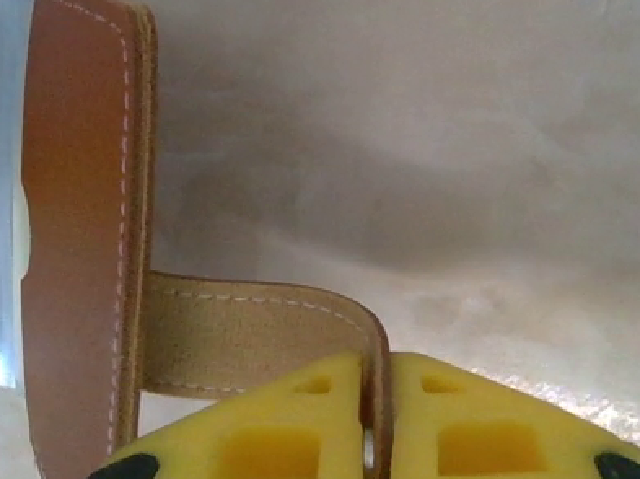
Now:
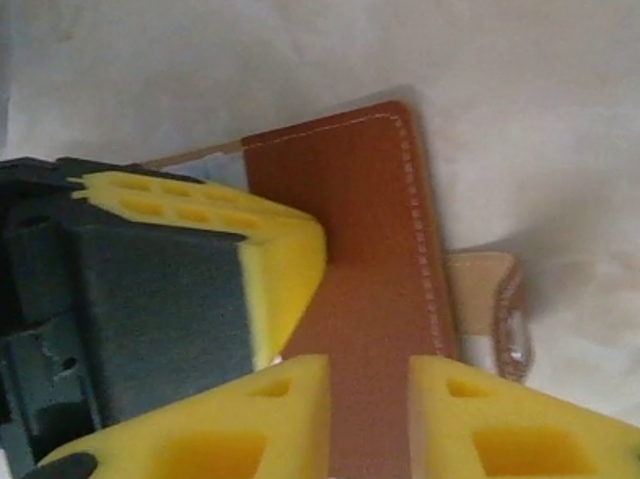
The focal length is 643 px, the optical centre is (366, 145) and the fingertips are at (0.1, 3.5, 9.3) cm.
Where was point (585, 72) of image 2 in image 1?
[460, 65]
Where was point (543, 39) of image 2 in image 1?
[410, 19]
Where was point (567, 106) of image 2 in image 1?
[435, 107]
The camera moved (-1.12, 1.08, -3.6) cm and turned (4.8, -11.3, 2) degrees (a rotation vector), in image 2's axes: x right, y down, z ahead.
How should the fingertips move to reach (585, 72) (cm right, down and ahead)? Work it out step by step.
Same point in image 1: (460, 65)
Lens distortion: small
With the camera's turn undone = (460, 65) rotated by (-4.8, 11.3, -2) degrees = (592, 111)
Shift in y = 111 − 72 = 39 px
Pixels from centre = 111 − 145 = -34 px
Depth = (focal length × move down − pixels from centre × move ahead) / shift = (643 × 1.08 − (-34) × (-3.6)) / 39 = (694.44 − 122.4) / 39 = 572.04 / 39 = 14.7 cm
Right of the camera = (x − centre x) × depth / focal length = (585 − 366) × 14.7 / 643 = 5.0 cm
Down from the camera = (y − centre y) × depth / focal length = (72 − 145) × 14.7 / 643 = -1.7 cm
Offset = (right, down, depth) − fingertips = (5.0, -1.7, 14.7) − (0.1, 3.5, 9.3) = (4.9, -5.2, 5.4) cm
Between the fingers? no
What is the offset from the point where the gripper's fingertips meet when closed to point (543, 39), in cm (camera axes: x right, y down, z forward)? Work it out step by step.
Same point in image 1: (410, 19)
Lens distortion: small
With the camera's turn undone = (410, 19) rotated by (-4.8, 11.3, -2) degrees = (536, 67)
Shift in y = 67 − 39 = 28 px
Pixels from centre = 67 − 145 = -78 px
Depth = (focal length × move down − pixels from centre × move ahead) / shift = (643 × 1.08 − (-78) × (-3.6)) / 28 = (694.44 − 280.8) / 28 = 413.64 / 28 = 14.8 cm
Right of the camera = (x − centre x) × depth / focal length = (543 − 366) × 14.8 / 643 = 4.1 cm
Down from the camera = (y − centre y) × depth / focal length = (39 − 145) × 14.8 / 643 = -2.4 cm
Offset = (right, down, depth) − fingertips = (4.1, -2.4, 14.8) − (0.1, 3.5, 9.3) = (4.0, -5.9, 5.5) cm
Between the fingers? no
